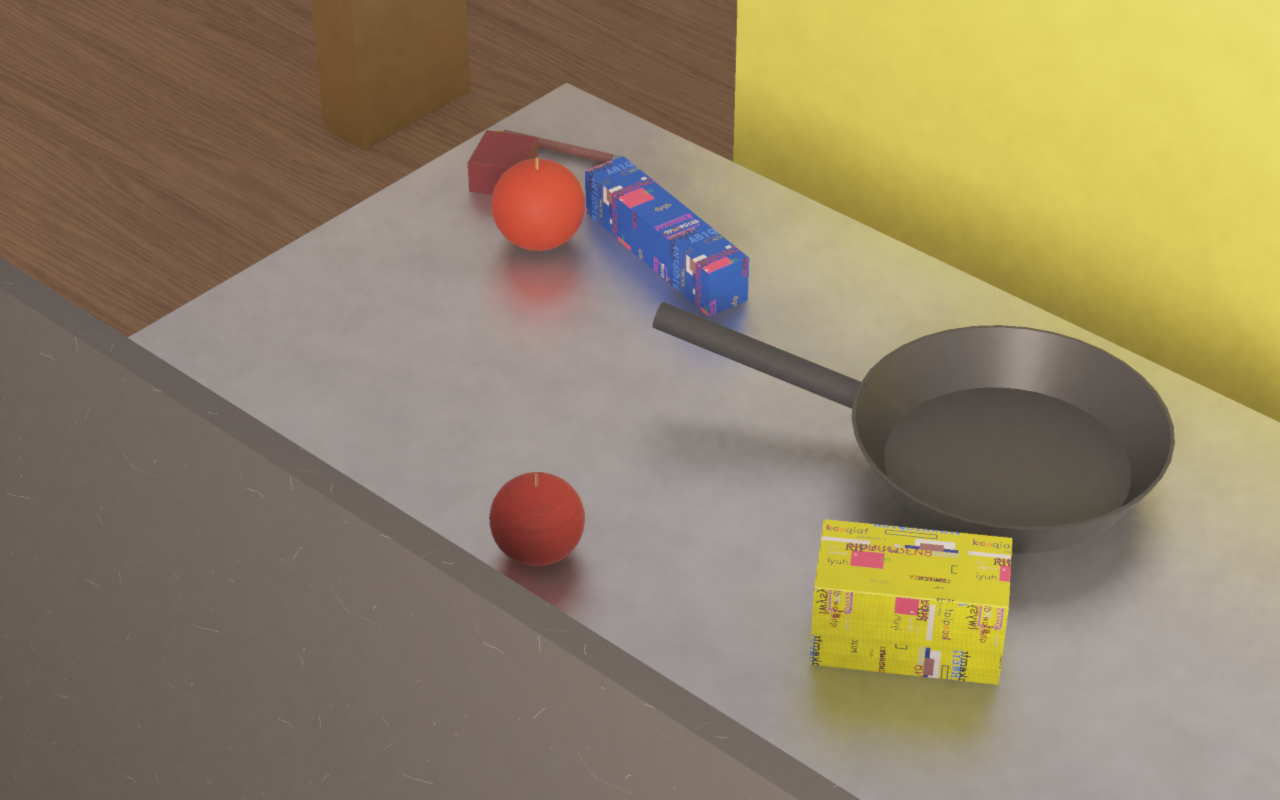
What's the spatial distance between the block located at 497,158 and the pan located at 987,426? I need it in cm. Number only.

52

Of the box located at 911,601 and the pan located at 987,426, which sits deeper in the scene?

pan

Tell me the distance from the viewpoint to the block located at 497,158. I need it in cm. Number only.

212

